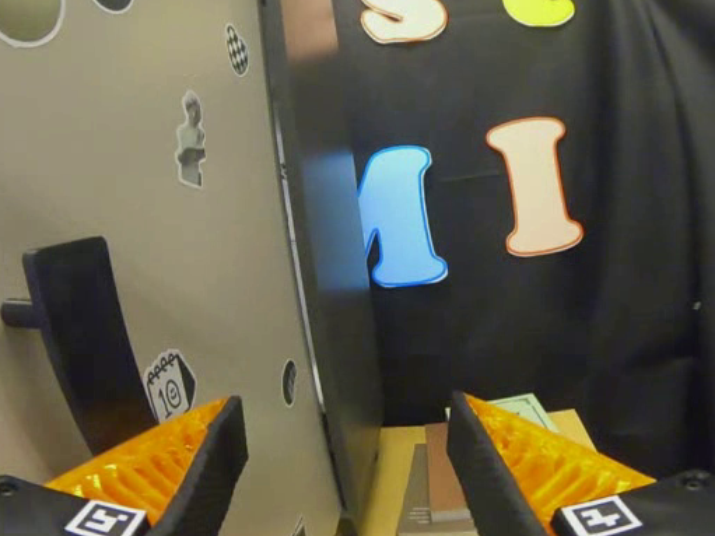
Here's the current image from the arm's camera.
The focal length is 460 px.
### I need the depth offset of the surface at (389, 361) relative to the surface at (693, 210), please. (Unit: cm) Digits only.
24.8

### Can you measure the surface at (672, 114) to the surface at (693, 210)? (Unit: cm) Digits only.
22.5

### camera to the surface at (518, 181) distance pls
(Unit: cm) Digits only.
83.7

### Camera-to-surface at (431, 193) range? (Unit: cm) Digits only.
86.1

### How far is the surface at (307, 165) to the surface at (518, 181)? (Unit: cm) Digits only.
58.8

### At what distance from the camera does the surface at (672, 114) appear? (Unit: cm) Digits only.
68.4

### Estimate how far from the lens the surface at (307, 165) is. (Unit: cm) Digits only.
39.0

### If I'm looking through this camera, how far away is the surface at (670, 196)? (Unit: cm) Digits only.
72.2

